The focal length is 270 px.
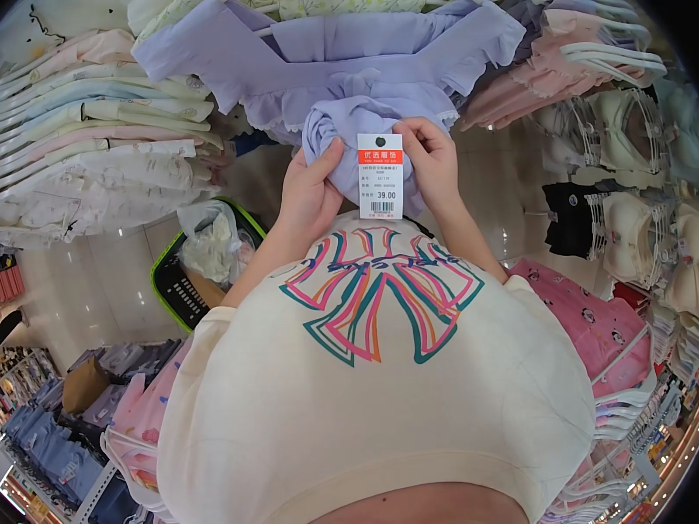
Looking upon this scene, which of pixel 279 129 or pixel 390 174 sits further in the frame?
pixel 279 129

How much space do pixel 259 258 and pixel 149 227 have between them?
176.4 cm

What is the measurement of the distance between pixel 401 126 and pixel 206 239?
752 mm

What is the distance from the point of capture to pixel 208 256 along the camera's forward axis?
789mm

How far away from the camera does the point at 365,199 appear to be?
0.27 meters

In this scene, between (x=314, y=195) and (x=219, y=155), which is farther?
(x=219, y=155)

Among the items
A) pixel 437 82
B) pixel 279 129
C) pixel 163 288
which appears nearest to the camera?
pixel 437 82

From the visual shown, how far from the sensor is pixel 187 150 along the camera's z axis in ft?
1.10

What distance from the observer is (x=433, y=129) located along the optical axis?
25.3 centimetres

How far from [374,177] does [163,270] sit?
989mm

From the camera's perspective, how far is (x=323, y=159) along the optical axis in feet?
0.82

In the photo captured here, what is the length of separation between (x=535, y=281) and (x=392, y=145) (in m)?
0.80

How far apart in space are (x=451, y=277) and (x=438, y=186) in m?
0.12

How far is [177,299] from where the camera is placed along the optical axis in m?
0.95

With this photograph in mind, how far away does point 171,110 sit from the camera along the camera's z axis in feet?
1.00

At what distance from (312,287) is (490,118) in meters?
0.84

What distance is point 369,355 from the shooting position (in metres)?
0.17

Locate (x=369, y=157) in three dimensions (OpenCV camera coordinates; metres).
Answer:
(0.021, -0.106, 0.256)

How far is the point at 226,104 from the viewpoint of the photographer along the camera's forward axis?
0.892 feet

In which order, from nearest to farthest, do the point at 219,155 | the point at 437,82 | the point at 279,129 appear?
the point at 437,82 → the point at 279,129 → the point at 219,155

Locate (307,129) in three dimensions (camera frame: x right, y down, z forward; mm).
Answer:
(-39, -134, 244)

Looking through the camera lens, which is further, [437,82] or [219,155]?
[219,155]

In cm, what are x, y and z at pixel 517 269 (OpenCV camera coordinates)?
(60.5, 2.0, 82.8)
